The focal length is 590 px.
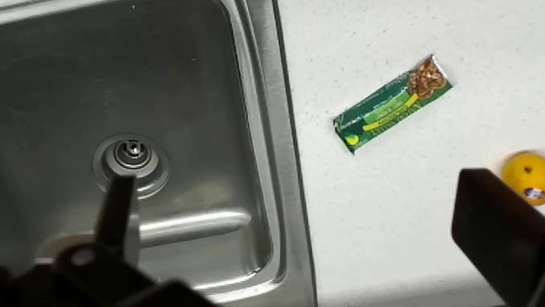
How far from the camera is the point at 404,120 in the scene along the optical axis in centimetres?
69.7

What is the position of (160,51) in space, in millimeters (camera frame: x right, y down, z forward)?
(-144, -132, 742)

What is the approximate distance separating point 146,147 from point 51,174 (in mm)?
144

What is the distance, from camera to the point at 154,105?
2.574 feet

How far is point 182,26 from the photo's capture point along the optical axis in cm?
72.8

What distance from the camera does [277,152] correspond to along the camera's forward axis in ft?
2.283

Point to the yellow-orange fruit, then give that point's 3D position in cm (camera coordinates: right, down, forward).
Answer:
(532, 176), at (29.9, 2.6, 74.2)

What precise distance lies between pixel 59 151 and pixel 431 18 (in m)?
0.512

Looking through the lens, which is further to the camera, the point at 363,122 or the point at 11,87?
the point at 11,87

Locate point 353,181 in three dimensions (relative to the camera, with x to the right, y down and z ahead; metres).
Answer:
(0.095, 0.034, 0.737)

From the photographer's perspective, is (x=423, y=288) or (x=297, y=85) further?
(x=423, y=288)

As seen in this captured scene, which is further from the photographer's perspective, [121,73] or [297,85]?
[121,73]

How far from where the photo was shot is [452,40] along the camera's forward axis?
0.651 metres

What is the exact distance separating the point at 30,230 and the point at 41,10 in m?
0.408

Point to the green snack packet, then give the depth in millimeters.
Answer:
[393,104], 683 millimeters

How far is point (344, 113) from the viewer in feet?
2.234

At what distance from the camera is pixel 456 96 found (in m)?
0.689

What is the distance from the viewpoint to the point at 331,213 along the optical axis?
0.761 meters

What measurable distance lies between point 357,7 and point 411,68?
0.321 ft
